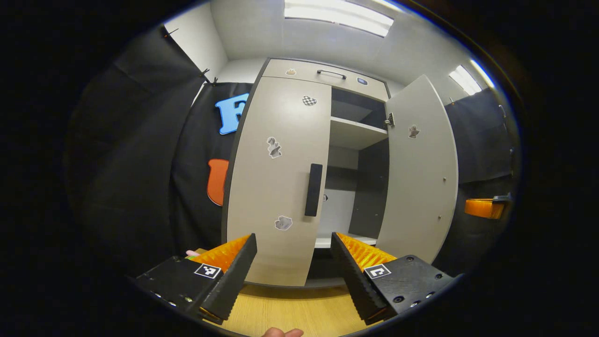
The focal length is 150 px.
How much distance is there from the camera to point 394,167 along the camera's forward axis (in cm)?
39.9

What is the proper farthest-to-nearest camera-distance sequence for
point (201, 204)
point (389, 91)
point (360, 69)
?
point (360, 69)
point (201, 204)
point (389, 91)

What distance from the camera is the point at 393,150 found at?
405 mm

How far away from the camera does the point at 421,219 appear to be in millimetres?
252

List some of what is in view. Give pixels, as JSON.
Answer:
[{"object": "wooden desk", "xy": [299, 311]}]

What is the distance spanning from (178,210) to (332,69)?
107.3 centimetres

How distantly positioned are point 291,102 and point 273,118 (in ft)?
0.261

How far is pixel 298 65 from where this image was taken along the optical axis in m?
0.423

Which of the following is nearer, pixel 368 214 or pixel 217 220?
pixel 368 214

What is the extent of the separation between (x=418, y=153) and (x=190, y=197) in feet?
3.274

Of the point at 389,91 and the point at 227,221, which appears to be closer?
the point at 227,221

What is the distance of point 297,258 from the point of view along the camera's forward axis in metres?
0.340

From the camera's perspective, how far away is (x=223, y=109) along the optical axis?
79.3cm

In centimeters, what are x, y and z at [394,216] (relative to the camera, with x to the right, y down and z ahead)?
(28.4, 15.5, 36.0)

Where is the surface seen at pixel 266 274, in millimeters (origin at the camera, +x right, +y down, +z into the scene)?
(-90, 337, 326)

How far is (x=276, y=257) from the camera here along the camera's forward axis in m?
0.335

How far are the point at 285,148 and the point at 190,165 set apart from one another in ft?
2.117

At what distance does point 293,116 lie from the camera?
0.385 meters
